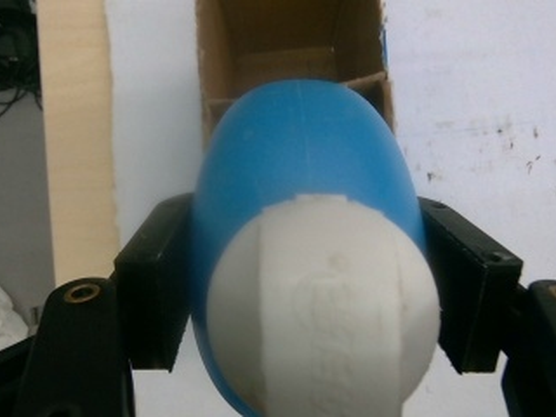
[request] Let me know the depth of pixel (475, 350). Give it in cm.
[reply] 7.8 centimetres
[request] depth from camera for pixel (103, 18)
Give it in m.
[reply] 0.394 metres
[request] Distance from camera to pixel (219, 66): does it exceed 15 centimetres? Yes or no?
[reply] yes
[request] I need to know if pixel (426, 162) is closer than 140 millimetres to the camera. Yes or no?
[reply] no
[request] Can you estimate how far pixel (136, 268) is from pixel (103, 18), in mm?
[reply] 421 millimetres
